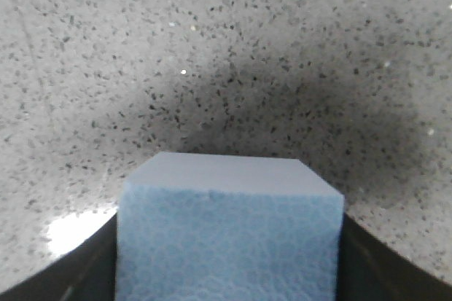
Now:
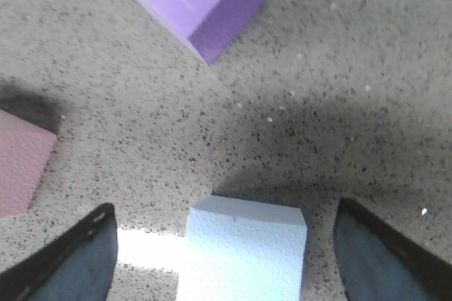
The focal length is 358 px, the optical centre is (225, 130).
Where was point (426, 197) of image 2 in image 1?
out of view
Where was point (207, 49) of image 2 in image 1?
out of view
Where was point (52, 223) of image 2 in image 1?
out of view
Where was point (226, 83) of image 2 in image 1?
out of view
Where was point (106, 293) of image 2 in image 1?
on the gripper
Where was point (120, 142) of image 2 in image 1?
out of view
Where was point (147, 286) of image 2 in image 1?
out of view
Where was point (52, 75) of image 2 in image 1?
out of view
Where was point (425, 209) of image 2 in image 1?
out of view
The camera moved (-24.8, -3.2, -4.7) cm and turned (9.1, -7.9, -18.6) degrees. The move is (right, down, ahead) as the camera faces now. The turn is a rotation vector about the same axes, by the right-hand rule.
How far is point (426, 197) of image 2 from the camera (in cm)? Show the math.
Same point in image 1: out of view, so can't triangulate
Depth by eye ≈ 22.2 cm
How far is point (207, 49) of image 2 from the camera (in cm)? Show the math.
Same point in image 1: out of view, so can't triangulate
Depth by eye ≈ 21.6 cm
